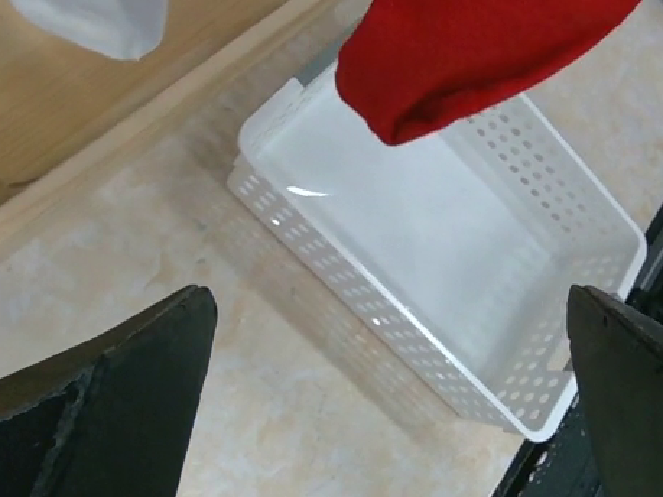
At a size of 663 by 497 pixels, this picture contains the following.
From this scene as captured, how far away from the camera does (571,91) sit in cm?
61.8

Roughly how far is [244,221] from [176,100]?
101 millimetres

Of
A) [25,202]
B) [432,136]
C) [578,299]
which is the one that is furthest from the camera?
[432,136]

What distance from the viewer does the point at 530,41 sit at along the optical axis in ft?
0.608

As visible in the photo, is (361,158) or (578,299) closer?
(578,299)

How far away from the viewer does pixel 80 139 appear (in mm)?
421

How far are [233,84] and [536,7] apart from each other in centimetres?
33.2

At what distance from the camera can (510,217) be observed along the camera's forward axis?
1.811 ft

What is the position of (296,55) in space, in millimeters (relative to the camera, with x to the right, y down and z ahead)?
(-27, -156, 500)

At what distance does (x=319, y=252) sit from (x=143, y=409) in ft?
1.037

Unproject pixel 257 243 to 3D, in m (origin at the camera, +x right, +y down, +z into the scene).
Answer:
(-0.052, -0.004, 0.461)

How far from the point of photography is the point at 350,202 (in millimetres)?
492

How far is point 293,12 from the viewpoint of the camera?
1.468 ft

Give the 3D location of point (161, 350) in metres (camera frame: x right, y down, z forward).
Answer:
(-0.031, 0.019, 0.120)

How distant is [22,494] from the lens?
7.7 centimetres

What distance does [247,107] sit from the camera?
0.476m

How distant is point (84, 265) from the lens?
41.4cm

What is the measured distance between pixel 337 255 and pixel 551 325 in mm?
219

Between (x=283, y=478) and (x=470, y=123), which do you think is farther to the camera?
(x=470, y=123)

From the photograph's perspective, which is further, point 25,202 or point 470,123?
point 470,123

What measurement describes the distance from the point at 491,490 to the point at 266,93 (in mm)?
362

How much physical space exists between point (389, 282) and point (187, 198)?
0.165 metres

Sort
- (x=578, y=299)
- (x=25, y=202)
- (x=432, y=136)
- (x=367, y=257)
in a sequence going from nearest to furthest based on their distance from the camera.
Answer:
1. (x=578, y=299)
2. (x=25, y=202)
3. (x=367, y=257)
4. (x=432, y=136)
